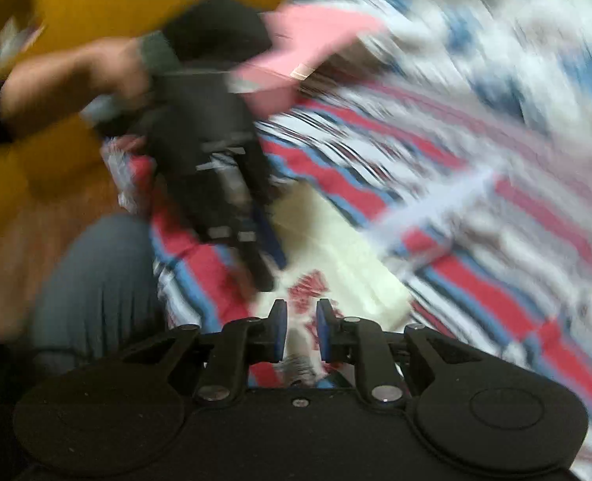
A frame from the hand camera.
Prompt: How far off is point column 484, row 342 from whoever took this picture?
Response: 147 mm

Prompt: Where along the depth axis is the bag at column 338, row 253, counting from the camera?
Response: 209 mm

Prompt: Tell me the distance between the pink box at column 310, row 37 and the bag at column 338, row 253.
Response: 461 mm

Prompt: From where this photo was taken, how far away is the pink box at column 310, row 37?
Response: 454 mm

